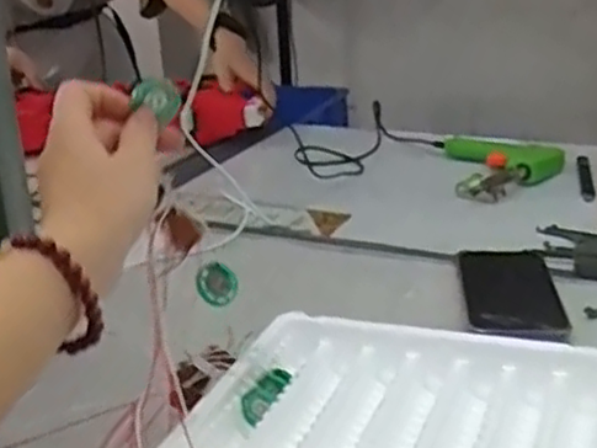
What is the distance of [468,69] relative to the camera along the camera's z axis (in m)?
2.525

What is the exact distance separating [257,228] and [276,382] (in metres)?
0.357

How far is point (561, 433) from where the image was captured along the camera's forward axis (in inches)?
19.89

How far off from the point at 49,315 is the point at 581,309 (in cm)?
45.9

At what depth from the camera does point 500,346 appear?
0.587 metres

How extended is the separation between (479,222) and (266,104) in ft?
1.448

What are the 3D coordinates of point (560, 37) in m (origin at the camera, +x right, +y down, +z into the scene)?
(0.745, -0.530, 2.417)

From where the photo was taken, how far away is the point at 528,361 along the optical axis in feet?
1.871

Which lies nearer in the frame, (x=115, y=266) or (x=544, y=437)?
(x=115, y=266)

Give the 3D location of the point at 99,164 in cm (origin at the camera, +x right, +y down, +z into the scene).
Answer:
(-10.2, -3.1, 43.3)

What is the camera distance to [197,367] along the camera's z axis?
584 millimetres

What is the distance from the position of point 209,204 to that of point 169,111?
0.528 metres

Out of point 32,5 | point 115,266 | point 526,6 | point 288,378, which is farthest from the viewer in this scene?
point 526,6

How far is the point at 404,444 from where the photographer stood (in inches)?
19.83

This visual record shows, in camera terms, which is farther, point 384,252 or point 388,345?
point 384,252

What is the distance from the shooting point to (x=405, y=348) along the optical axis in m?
0.603

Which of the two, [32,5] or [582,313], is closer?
[582,313]

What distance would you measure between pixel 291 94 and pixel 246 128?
2.099 ft

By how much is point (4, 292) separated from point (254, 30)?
232.1cm

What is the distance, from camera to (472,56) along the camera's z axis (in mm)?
2502

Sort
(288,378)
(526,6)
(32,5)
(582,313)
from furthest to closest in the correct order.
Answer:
(526,6) → (32,5) → (582,313) → (288,378)

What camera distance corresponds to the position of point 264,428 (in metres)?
0.525

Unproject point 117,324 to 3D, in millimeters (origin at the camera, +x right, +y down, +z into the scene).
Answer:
(-153, 85, 715)
